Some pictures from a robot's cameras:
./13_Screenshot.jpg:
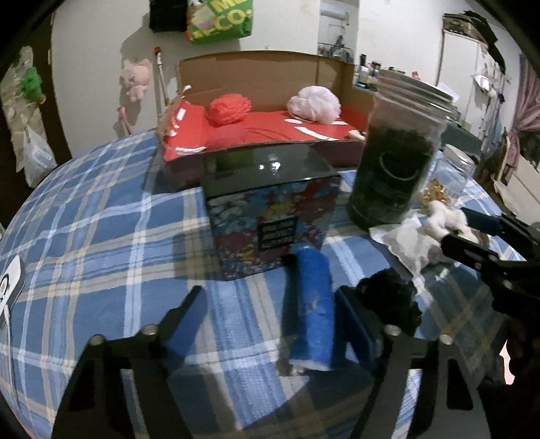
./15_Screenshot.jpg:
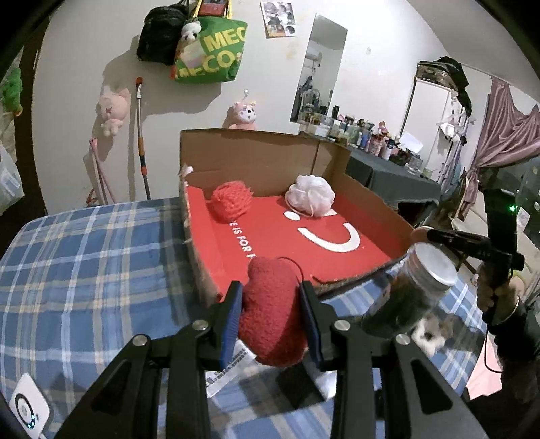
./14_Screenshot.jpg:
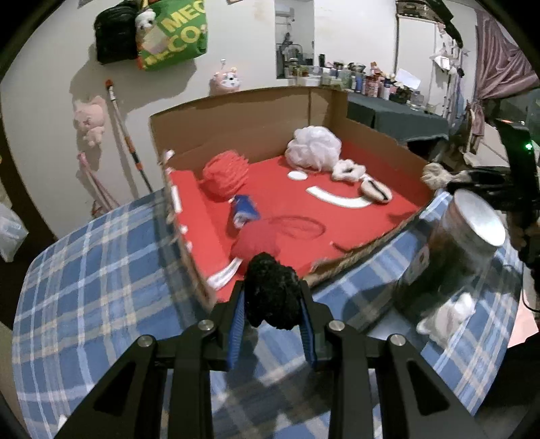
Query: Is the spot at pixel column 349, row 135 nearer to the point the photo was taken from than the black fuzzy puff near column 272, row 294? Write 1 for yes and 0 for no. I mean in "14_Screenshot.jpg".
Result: 0
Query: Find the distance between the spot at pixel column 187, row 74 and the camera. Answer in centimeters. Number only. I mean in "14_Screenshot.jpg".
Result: 79
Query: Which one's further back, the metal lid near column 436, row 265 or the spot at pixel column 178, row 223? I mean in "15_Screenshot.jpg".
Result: spot at pixel column 178, row 223
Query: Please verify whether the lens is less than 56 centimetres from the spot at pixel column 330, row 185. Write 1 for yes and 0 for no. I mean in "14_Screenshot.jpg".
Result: 1
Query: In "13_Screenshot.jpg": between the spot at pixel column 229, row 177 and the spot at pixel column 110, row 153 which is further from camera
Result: spot at pixel column 110, row 153
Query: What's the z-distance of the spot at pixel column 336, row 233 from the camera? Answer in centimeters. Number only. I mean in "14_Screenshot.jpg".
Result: 24
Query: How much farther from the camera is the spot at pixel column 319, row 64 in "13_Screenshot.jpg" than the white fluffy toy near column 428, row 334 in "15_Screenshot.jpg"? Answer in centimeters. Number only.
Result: 13
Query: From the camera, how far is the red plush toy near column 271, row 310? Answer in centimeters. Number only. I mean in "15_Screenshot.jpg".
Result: 10
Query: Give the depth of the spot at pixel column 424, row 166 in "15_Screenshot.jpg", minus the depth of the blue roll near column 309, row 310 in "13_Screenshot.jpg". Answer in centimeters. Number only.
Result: 139
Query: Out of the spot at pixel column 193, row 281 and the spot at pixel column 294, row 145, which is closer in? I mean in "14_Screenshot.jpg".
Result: spot at pixel column 193, row 281
